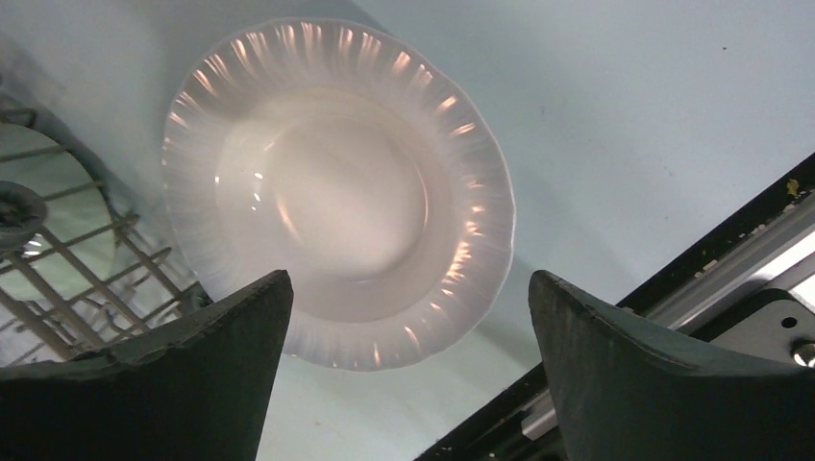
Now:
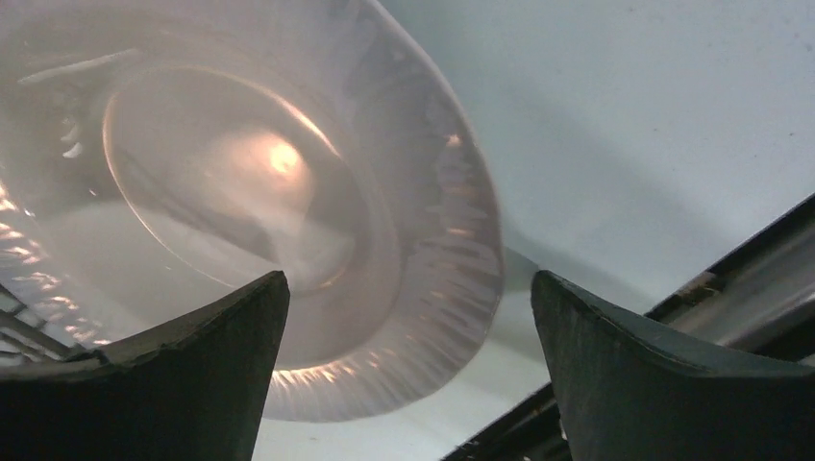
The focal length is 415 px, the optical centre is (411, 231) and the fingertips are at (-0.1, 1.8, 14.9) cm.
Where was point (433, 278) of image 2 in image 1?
[451, 273]
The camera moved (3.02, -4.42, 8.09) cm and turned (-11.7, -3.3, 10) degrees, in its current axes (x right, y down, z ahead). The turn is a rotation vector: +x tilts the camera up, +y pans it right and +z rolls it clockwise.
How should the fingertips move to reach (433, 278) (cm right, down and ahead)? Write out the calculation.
Match in image 1: (451, 273)
Lens distortion: small
Without the rotation = (451, 273) rotated by (11.7, 3.3, -10) degrees = (475, 179)
Parallax in y = 179 - 278 = -99 px
Pixels from centre = 179 - 231 = -52 px
Depth = (focal length * move down - pixels from centre * move ahead) / parallax = (415 * (-4.42) - (-52) * 8.09) / (-99) = (-1834.3 - (-420.68)) / (-99) = -1413.62 / (-99) = 14.3 cm
Right of the camera = (x - centre x) * depth / focal length = (433 - 411) * 14.3 / 415 = 0.8 cm
Down from the camera = (y - centre y) * depth / focal length = (278 - 231) * 14.3 / 415 = 1.6 cm
Offset = (right, down, depth) - fingertips = (0.8, 1.6, 14.3) - (-0.1, 1.8, 14.9) = (0.9, -0.2, -0.6) cm
Between the fingers? yes
